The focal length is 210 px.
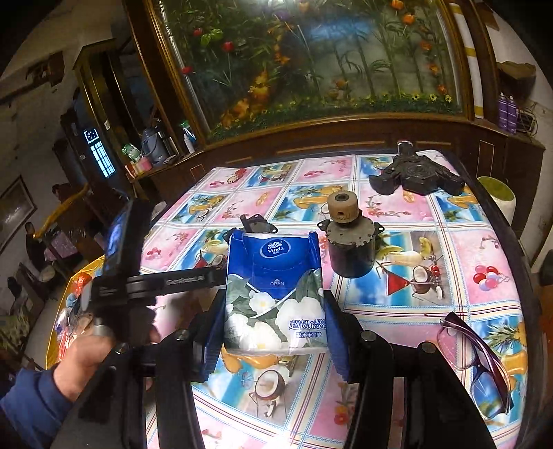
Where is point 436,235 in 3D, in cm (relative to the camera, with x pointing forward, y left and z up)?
(23.9, -23.5, 0.4)

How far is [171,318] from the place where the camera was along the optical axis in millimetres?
276

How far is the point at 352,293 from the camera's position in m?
0.228

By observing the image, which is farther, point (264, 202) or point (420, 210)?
point (264, 202)

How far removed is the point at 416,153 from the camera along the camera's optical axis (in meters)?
0.372

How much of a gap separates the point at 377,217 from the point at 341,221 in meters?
0.132

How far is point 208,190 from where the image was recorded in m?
0.603

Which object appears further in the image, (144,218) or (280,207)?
(280,207)

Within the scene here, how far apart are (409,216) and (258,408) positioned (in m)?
0.334

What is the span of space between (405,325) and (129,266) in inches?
10.70

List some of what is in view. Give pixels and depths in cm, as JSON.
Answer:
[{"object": "blue Vinda tissue pack", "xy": [277, 287], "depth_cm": 11.1}]

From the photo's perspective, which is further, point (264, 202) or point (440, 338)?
point (264, 202)

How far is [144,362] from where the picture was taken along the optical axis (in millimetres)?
61

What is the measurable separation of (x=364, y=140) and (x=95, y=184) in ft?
12.708

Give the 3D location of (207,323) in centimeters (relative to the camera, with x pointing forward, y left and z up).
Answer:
(8.6, 2.9, -3.7)

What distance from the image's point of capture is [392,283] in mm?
218

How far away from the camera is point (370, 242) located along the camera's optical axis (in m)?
0.212

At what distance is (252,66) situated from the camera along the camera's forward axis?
0.983 meters
